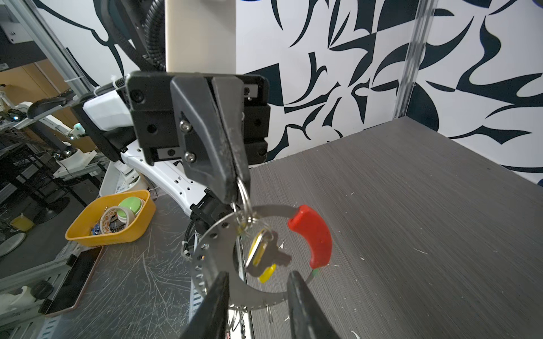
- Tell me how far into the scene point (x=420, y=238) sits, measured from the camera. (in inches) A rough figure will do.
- 16 in or so.
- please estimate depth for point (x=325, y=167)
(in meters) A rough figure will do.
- It's roughly 0.64 m from the lens.
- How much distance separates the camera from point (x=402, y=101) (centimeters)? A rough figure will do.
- 75 cm from the camera.
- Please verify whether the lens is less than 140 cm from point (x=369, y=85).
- yes
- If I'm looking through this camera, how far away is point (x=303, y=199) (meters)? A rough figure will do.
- 0.56 m from the camera.
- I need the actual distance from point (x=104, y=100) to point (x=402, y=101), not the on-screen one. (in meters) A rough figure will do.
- About 0.95 m, straight-line.
